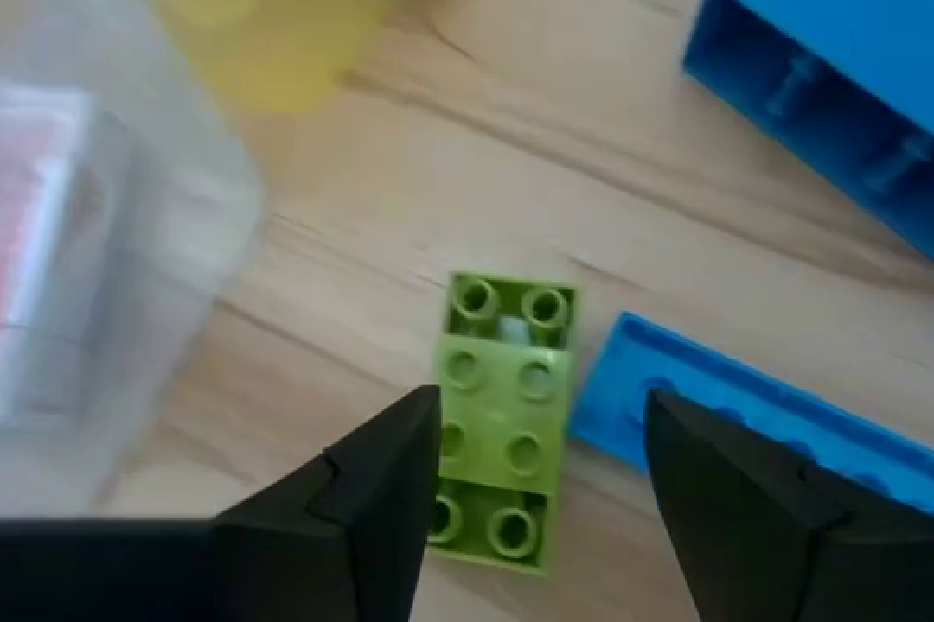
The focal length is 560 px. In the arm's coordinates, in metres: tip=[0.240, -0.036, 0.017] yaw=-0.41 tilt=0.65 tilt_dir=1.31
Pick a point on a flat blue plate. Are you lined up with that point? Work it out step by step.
Flat blue plate: at (772, 405)
Going straight down, the gripper lands at: (547, 413)
Gap right in the picture: about 0.052 m
Gap up in the picture: about 0.003 m
Picture right, in the arm's axes = (cos(yaw), sin(yaw)) = (cos(-0.41), sin(-0.41)) = (0.917, -0.399)
Picture up, in the arm's axes = (-sin(yaw), cos(yaw)) = (0.399, 0.917)
Move = gap right * picture right + gap up * picture up = 0.052 * (0.917, -0.399) + 0.003 * (0.399, 0.917) = (0.049, -0.018) m
Target = tip + move = (0.240, -0.036) + (0.049, -0.018) = (0.289, -0.054) m
Length of the move = sqrt(0.049^2 + (-0.018)^2) = 0.052 m
Lined up (within 0.02 m)? 0.052 >= 0.02, so no
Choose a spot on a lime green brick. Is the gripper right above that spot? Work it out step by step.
Lime green brick: at (504, 420)
Going straight down, the gripper lands at: (547, 413)
Gap right in the picture: about -0.009 m
Gap up in the picture: about -0.002 m
Picture right, in the arm's axes = (cos(yaw), sin(yaw)) = (cos(-0.41), sin(-0.41)) = (0.917, -0.399)
Picture up, in the arm's axes = (-sin(yaw), cos(yaw)) = (0.399, 0.917)
Move = gap right * picture right + gap up * picture up = -0.009 * (0.917, -0.399) + (-0.002) * (0.399, 0.917) = (-0.009, 0.002) m
Target = tip + move = (0.240, -0.036) + (-0.009, 0.002) = (0.231, -0.034) m
Length of the move = sqrt((-0.009)^2 + 0.002^2) = 0.009 m
Lined up (within 0.02 m)? 0.009 < 0.02, so yes
